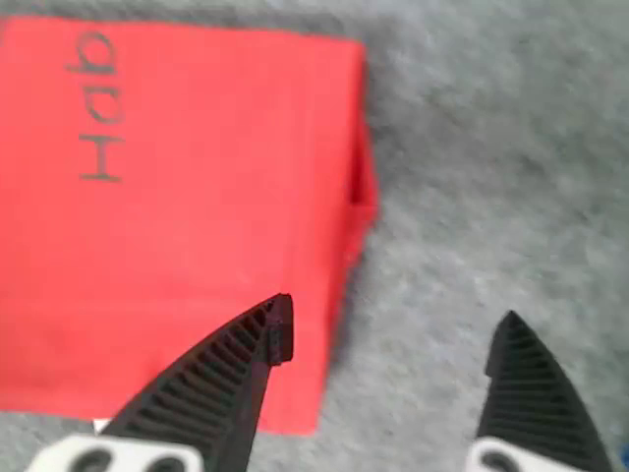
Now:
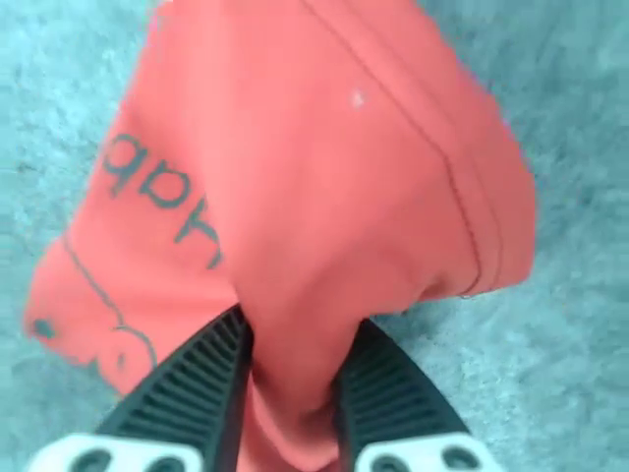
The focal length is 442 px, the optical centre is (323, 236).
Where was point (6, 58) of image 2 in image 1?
out of view
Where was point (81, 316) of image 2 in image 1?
out of view
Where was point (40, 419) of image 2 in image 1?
out of view
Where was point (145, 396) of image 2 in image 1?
on the gripper
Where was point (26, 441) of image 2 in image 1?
out of view
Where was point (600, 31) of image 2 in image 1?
out of view
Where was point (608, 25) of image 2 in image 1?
out of view
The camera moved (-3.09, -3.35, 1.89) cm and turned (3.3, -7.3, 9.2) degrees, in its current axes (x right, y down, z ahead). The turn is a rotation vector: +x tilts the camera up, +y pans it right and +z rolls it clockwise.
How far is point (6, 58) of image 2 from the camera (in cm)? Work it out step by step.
Same point in image 1: out of view, so can't triangulate
Depth by eye ≈ 16.6 cm
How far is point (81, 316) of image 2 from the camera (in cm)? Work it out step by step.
Same point in image 1: out of view, so can't triangulate
Depth by eye ≈ 16.5 cm
